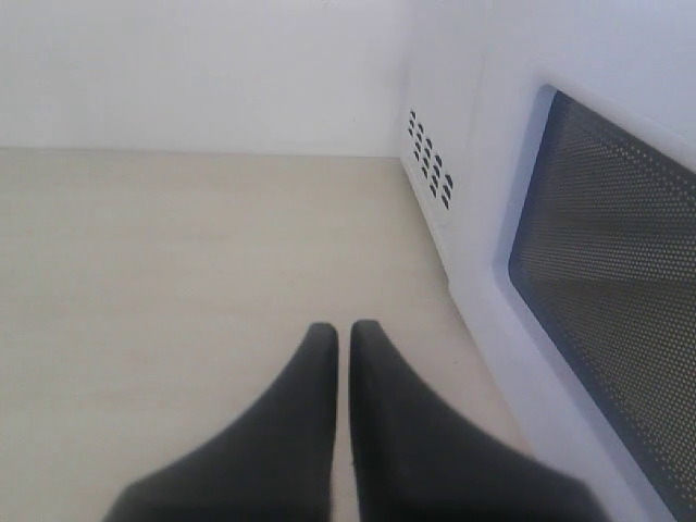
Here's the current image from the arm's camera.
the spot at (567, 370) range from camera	278 millimetres
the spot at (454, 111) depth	435 millimetres
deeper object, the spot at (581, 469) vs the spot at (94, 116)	The spot at (94, 116)
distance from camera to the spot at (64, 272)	439 millimetres
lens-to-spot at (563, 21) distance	264 millimetres
